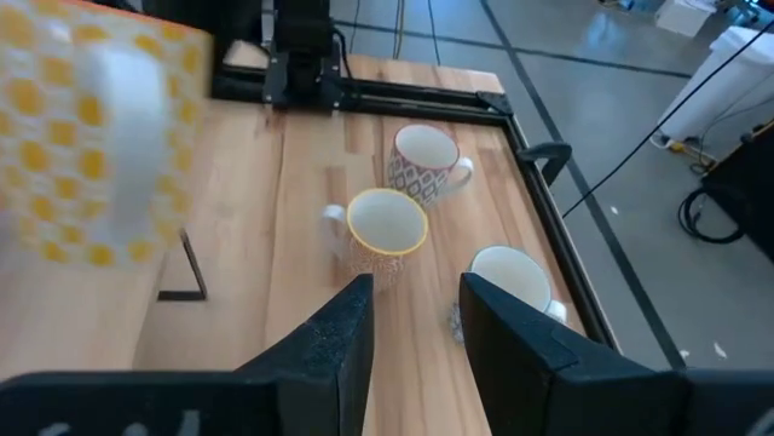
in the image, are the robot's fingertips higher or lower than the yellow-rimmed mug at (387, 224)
lower
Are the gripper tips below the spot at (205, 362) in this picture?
no
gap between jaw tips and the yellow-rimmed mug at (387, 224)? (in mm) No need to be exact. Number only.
325
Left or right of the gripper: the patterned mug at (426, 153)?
right
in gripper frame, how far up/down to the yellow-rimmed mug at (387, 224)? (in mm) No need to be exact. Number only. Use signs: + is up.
-99
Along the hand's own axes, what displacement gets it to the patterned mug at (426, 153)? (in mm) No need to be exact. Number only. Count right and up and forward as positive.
42, -40, 415
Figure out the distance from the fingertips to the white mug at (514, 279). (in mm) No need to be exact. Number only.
326
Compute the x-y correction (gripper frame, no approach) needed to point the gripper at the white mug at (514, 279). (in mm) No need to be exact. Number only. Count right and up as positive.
123, -142
